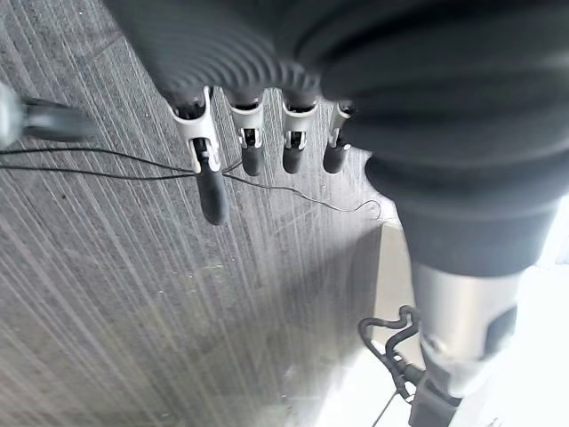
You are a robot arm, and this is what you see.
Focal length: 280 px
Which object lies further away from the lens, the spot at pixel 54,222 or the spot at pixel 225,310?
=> spot at pixel 225,310
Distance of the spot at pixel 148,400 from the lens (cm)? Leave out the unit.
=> 86.3
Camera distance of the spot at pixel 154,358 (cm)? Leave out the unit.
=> 83.9
